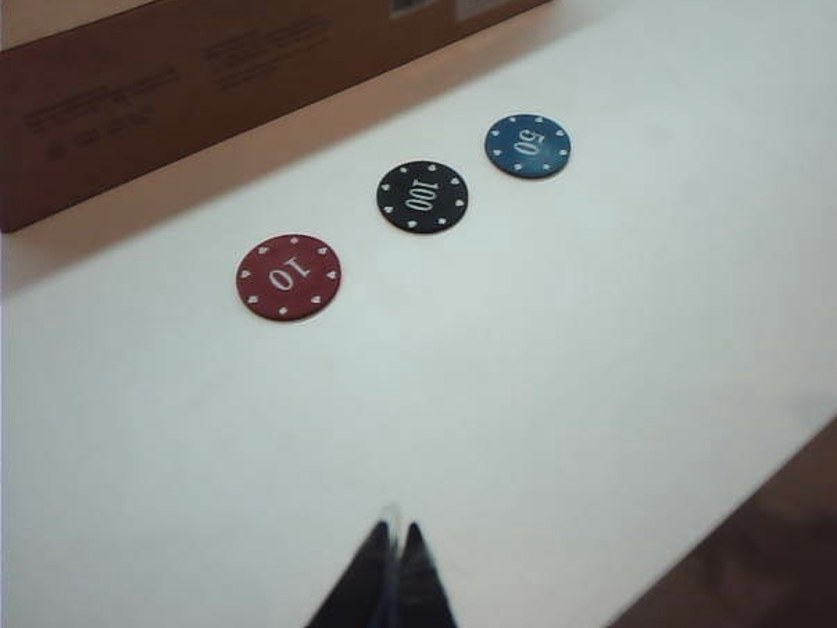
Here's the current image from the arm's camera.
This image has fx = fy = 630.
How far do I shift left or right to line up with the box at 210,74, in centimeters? left: 9.1 centimeters
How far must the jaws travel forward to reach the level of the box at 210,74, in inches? ~7.8 inches
